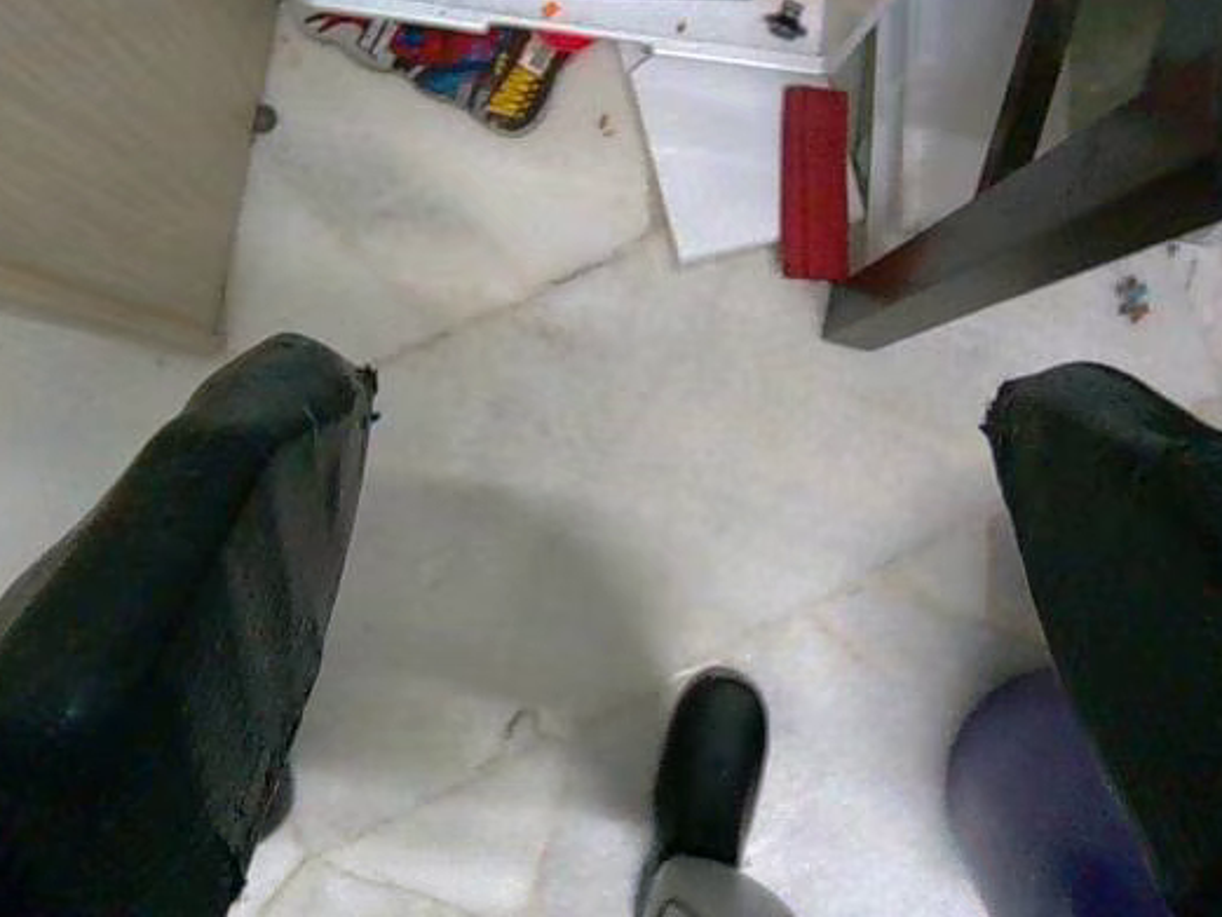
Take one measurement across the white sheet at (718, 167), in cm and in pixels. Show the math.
Real size ≈ 14.0 cm
Opposite edges: (708, 257), (730, 64)
Apparent size = √((730 - 708)² + (257 - 64)²) = 194 px
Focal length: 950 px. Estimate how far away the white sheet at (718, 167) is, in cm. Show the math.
Depth = focal length × real size / apparent size = 950 × 14.0 / 194 = 68.6 cm
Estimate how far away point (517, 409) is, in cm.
66.9
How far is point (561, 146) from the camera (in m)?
0.684
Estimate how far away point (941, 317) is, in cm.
55.4
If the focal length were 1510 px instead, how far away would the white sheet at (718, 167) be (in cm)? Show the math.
Depth = focal length × real size / apparent size = 1510 × 14.0 / 194 = 109.0 cm
